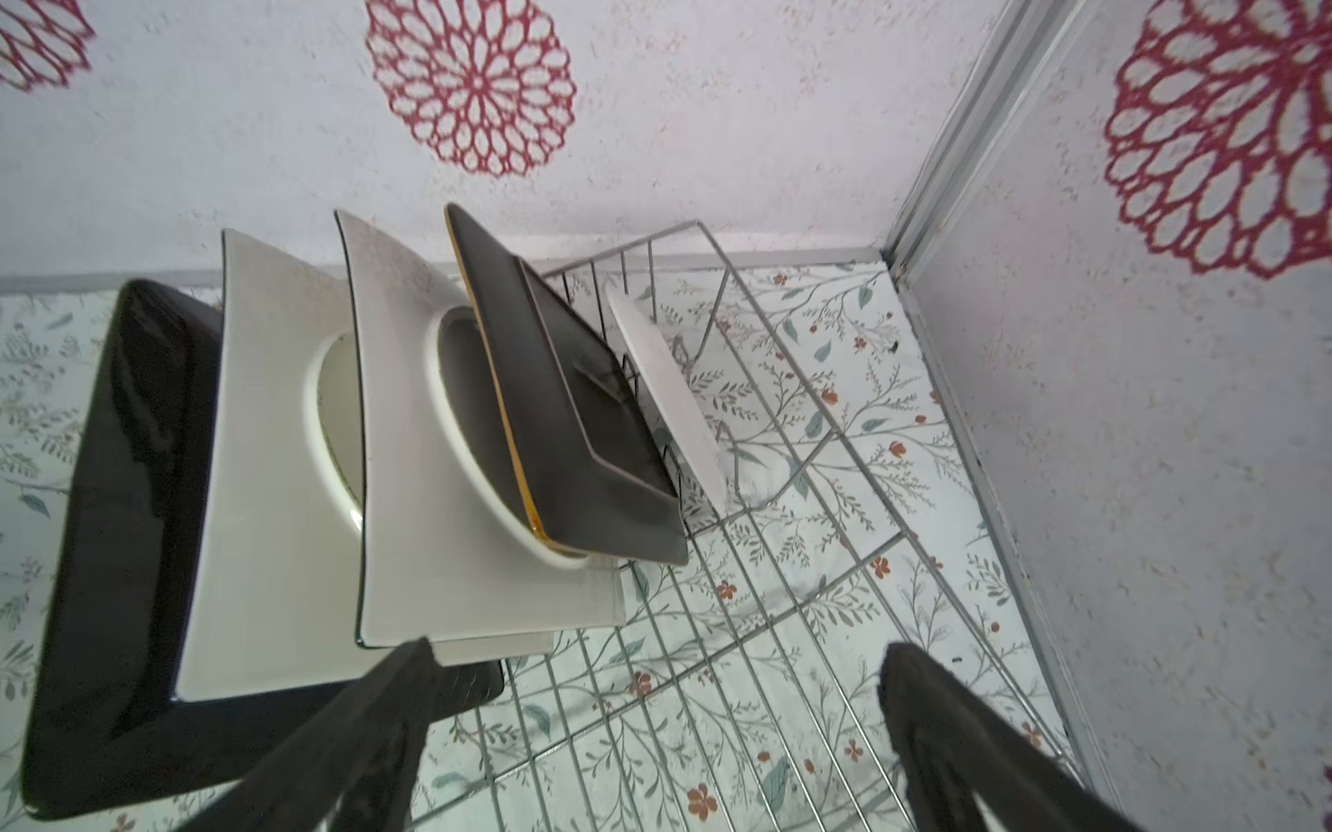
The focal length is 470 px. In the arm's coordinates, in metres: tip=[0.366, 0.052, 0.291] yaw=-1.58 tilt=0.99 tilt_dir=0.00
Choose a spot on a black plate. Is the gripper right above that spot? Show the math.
Black plate: at (118, 747)
Where the gripper would land: (660, 685)
Error right in the image ≈ -0.175 m
Error up in the image ≈ -0.017 m
Image right, in the arm's axes = (cos(yaw), sin(yaw)) = (cos(-1.58), sin(-1.58)) = (-0.009, -1.000)
Image up, in the arm's axes = (-sin(yaw), cos(yaw)) = (1.000, -0.009)
Move = error right × image right + error up × image up = -0.175 × (-0.009, -1.000) + (-0.017) × (1.000, -0.009) = (-0.015, 0.175) m
Target = tip + move = (0.366, 0.052) + (-0.015, 0.175) = (0.351, 0.227) m
Length of the move = √((-0.015)² + 0.175²) = 0.176 m
Lined up (within 0.02 m)? 0.176 ≥ 0.02, so no
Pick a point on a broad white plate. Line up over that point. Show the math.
Broad white plate: at (645, 342)
Where the gripper would land: (660, 685)
Error right in the image ≈ -0.008 m
Error up in the image ≈ 0.171 m
Image right, in the arm's axes = (cos(yaw), sin(yaw)) = (cos(-1.58), sin(-1.58)) = (-0.009, -1.000)
Image up, in the arm's axes = (-sin(yaw), cos(yaw)) = (1.000, -0.009)
Move = error right × image right + error up × image up = -0.008 × (-0.009, -1.000) + 0.171 × (1.000, -0.009) = (0.171, 0.006) m
Target = tip + move = (0.366, 0.052) + (0.171, 0.006) = (0.537, 0.058) m
Length of the move = √(0.171² + 0.006²) = 0.171 m
Lined up before the move (within 0.02 m)? 0.171 ≥ 0.02, so no
